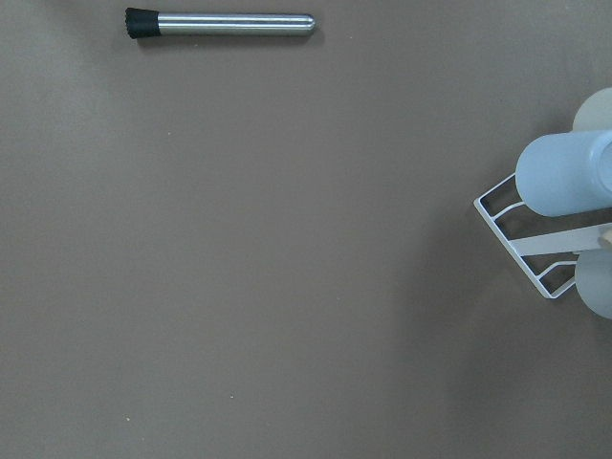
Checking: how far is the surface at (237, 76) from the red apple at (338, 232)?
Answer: I can't see the red apple here.
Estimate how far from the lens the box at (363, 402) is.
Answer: I can't see the box here.
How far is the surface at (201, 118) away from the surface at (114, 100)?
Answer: 9.9 cm.
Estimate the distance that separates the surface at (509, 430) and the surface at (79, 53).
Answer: 62.6 cm.
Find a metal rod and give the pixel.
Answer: (225, 22)
